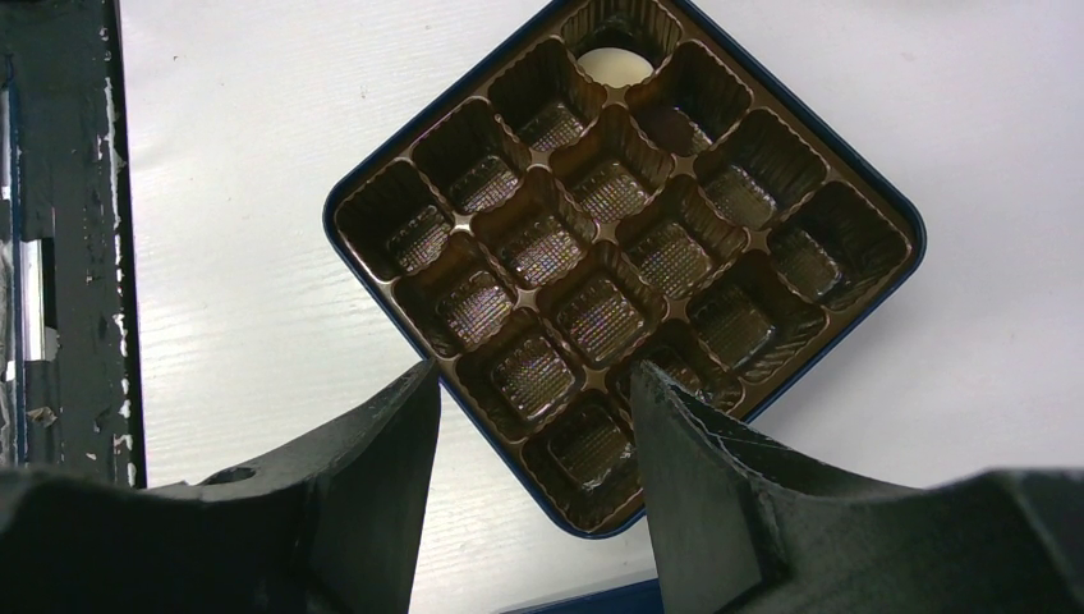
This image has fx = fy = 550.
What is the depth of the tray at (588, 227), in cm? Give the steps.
True size ~ 18.3 cm
Edges: (476, 68), (767, 403)
Apparent size = sqrt((767 - 476)**2 + (403 - 68)**2) = 444 px
Depth = focal length * true size / apparent size = 550 * 18.3 / 444 = 22.7 cm
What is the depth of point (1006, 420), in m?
0.24
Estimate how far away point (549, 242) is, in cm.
27.7
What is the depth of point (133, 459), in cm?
28.6
